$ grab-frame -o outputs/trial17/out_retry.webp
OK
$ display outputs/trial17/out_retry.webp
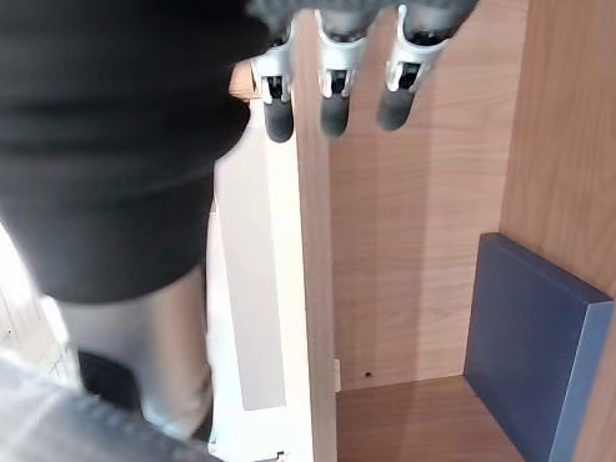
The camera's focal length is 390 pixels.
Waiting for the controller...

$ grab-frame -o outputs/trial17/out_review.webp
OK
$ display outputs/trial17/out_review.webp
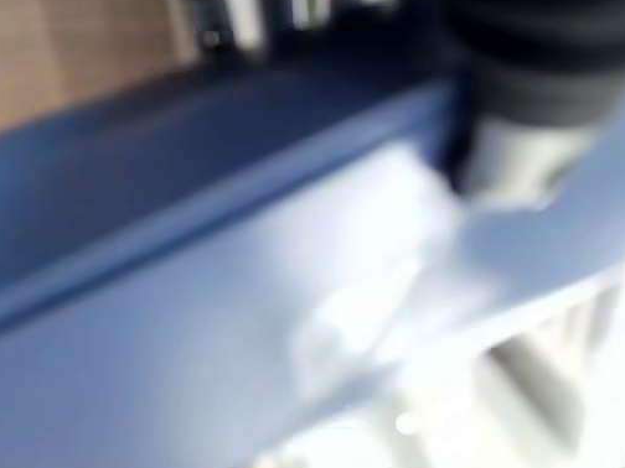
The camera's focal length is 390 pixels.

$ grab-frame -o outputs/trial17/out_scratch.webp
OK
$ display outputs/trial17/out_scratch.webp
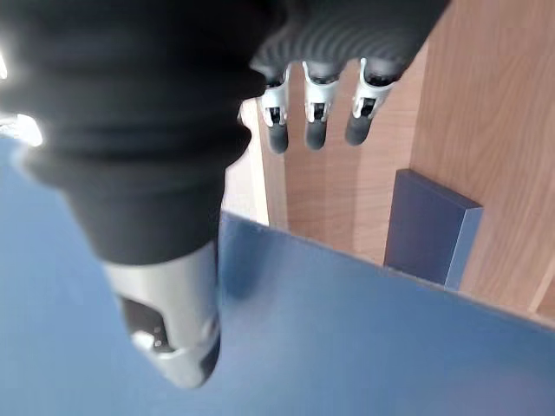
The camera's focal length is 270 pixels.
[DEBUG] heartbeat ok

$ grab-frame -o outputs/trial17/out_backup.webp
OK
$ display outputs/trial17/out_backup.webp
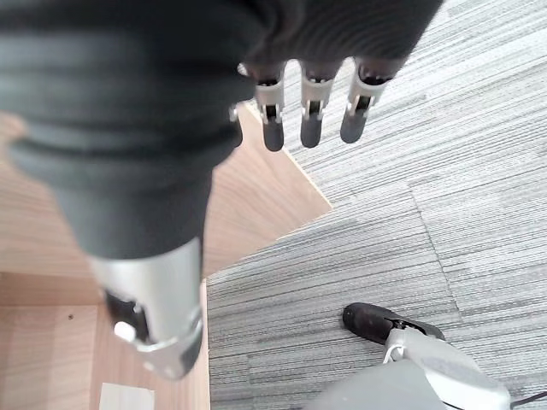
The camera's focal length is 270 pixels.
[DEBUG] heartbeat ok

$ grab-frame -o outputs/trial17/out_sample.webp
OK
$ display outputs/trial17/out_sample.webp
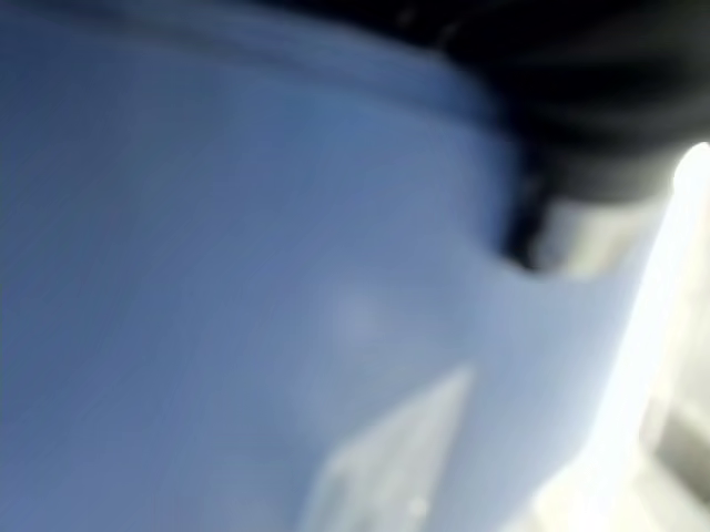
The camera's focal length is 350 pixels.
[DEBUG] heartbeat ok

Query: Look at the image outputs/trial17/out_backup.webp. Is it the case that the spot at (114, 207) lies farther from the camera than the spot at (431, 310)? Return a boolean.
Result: False
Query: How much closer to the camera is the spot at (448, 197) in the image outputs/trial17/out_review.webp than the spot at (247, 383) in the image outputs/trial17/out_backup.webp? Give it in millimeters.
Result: 601
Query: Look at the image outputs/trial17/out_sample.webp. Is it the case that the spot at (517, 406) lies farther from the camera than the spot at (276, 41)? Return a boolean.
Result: True
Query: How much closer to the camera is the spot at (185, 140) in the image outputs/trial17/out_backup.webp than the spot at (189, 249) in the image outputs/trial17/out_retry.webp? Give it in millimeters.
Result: 51
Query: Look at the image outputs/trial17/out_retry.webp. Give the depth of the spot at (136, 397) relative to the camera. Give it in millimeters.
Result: 128
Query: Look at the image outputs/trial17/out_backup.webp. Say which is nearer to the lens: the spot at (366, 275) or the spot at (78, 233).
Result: spot at (78, 233)
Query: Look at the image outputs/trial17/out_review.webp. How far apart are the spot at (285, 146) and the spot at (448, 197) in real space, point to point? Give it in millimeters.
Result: 43
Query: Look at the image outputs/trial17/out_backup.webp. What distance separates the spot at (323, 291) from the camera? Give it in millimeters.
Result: 692
